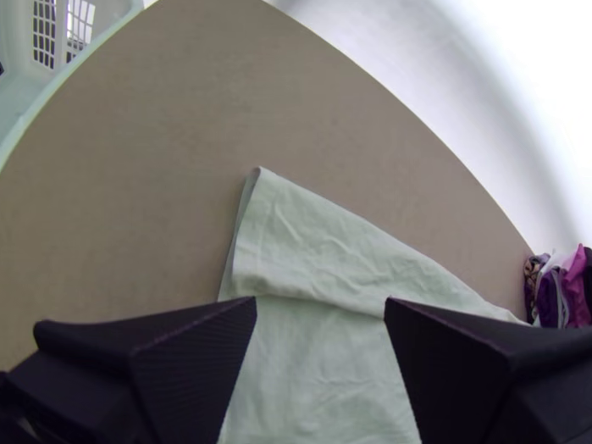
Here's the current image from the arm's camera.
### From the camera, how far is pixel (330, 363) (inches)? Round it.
10

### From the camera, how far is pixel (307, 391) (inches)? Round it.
10

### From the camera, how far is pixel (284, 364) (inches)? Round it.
10

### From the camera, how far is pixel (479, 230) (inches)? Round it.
18

